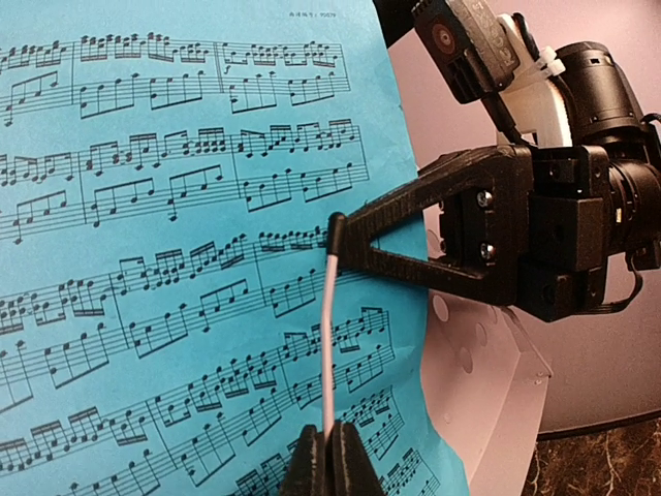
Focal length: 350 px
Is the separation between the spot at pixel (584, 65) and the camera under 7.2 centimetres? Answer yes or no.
no
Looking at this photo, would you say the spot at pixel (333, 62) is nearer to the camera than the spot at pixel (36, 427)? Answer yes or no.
no
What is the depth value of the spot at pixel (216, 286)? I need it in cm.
Somewhere near 10.9 centimetres.
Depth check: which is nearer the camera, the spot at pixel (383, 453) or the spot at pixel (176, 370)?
It's the spot at pixel (176, 370).
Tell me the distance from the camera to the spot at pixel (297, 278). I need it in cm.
About 13.0 centimetres.
